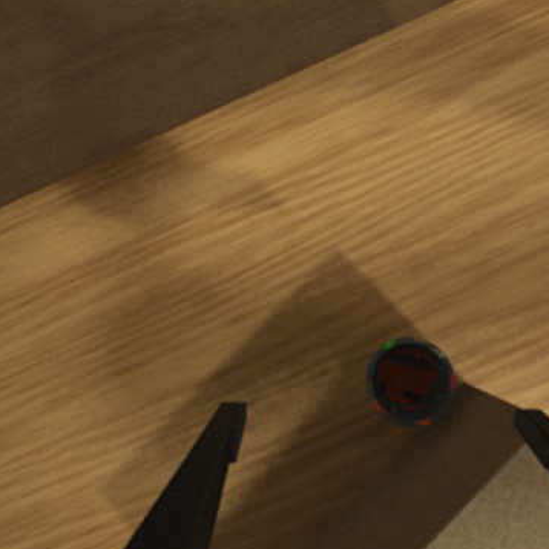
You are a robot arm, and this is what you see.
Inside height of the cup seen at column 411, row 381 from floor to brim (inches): 2.3
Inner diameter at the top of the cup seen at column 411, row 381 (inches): 2.0
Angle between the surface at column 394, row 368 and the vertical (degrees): 89
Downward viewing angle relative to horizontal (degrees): 75
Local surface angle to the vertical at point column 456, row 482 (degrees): 0
